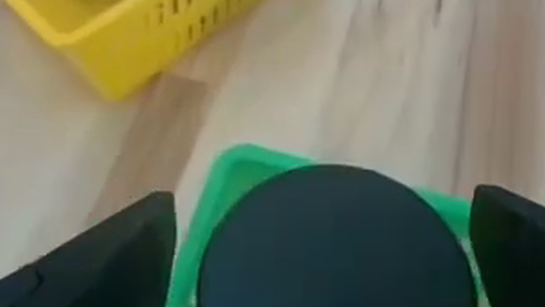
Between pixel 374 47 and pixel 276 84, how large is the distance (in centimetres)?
4.8

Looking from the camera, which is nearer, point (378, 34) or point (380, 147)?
point (380, 147)

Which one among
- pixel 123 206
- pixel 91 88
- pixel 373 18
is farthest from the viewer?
pixel 373 18

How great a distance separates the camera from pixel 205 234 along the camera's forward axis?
149mm

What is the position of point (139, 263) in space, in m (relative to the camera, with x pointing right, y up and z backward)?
(-0.019, -0.016, -0.086)

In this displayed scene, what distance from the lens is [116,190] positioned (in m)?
0.216

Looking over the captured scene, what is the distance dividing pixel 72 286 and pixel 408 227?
55 mm

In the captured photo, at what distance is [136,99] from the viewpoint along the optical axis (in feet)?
0.777

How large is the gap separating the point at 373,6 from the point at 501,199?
0.594ft

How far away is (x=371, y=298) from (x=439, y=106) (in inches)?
6.27

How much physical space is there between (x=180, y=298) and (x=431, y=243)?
0.228 feet

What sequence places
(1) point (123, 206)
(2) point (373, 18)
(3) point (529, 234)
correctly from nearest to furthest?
1. (3) point (529, 234)
2. (1) point (123, 206)
3. (2) point (373, 18)

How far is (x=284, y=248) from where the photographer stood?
0.097 meters

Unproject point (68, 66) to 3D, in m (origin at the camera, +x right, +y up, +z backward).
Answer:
(-0.087, 0.037, -0.245)

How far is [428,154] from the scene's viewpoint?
225mm

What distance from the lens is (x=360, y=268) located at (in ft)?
0.310

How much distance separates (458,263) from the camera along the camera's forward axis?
0.310 ft

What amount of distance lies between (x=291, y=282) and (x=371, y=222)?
0.017 m

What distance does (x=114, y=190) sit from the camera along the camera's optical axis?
216mm

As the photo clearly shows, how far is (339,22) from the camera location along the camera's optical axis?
258mm

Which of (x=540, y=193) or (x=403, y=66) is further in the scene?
(x=403, y=66)

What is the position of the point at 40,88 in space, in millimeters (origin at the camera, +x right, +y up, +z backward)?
(-97, 27, -239)

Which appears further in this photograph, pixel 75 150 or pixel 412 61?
pixel 412 61
